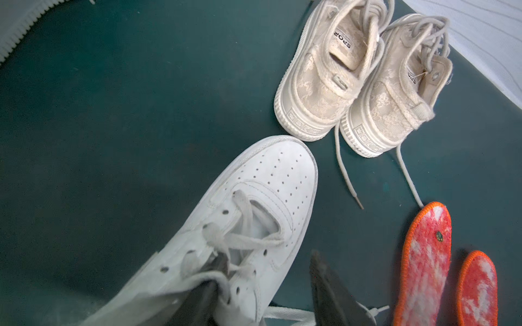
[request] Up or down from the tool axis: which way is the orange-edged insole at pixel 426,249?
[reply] down
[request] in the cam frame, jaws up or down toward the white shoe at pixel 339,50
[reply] up
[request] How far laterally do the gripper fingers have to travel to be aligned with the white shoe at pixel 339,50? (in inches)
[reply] 3.1 in to the right
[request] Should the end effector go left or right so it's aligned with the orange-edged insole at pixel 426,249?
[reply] right
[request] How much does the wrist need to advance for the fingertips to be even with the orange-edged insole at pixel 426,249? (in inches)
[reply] 4.2 in
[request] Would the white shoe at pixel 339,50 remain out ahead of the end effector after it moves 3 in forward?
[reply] yes
